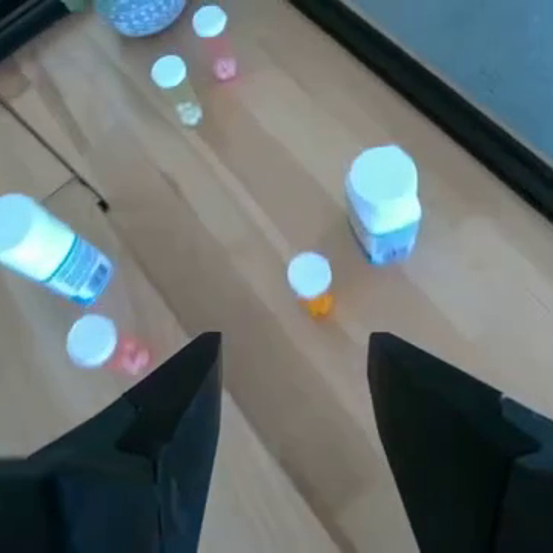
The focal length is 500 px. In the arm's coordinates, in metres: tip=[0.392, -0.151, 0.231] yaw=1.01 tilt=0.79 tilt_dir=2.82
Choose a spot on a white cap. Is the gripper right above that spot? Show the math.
White cap: at (307, 274)
Going straight down, the gripper lands at: (355, 443)
Error right in the image: about -0.017 m
Error up in the image: about 0.095 m
Image right, in the arm's axes = (cos(yaw), sin(yaw)) = (cos(1.01), sin(1.01)) = (0.532, 0.847)
Image up, in the arm's axes = (-sin(yaw), cos(yaw)) = (-0.847, 0.532)
Move = error right * image right + error up * image up = -0.017 * (0.532, 0.847) + 0.095 * (-0.847, 0.532) = (-0.090, 0.036) m
Target = tip + move = (0.392, -0.151) + (-0.090, 0.036) = (0.302, -0.115) m
Distance to move = sqrt((-0.090)^2 + 0.036^2) = 0.097 m
Lined up (within 0.02 m)? 0.097 >= 0.02, so no
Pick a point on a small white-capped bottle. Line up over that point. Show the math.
Small white-capped bottle: at (383, 177)
Going straight down, the gripper lands at: (355, 443)
Error right in the image: about 0.032 m
Error up in the image: about 0.142 m
Image right, in the arm's axes = (cos(yaw), sin(yaw)) = (cos(1.01), sin(1.01)) = (0.532, 0.847)
Image up, in the arm's axes = (-sin(yaw), cos(yaw)) = (-0.847, 0.532)
Move = error right * image right + error up * image up = 0.032 * (0.532, 0.847) + 0.142 * (-0.847, 0.532) = (-0.103, 0.103) m
Target = tip + move = (0.392, -0.151) + (-0.103, 0.103) = (0.289, -0.048) m
Distance to move = sqrt((-0.103)^2 + 0.103^2) = 0.146 m
Lined up before the move (within 0.02 m)? 0.146 >= 0.02, so no
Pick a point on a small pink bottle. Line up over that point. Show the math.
Small pink bottle: at (221, 51)
Going straight down, the gripper lands at: (355, 443)
Error right in the image: about -0.085 m
Error up in the image: about 0.320 m
Image right, in the arm's axes = (cos(yaw), sin(yaw)) = (cos(1.01), sin(1.01)) = (0.532, 0.847)
Image up, in the arm's axes = (-sin(yaw), cos(yaw)) = (-0.847, 0.532)
Move = error right * image right + error up * image up = -0.085 * (0.532, 0.847) + 0.320 * (-0.847, 0.532) = (-0.316, 0.098) m
Target = tip + move = (0.392, -0.151) + (-0.316, 0.098) = (0.076, -0.053) m
Distance to move = sqrt((-0.316)^2 + 0.098^2) = 0.331 m
Lined up before the move (within 0.02 m)? 0.331 >= 0.02, so no
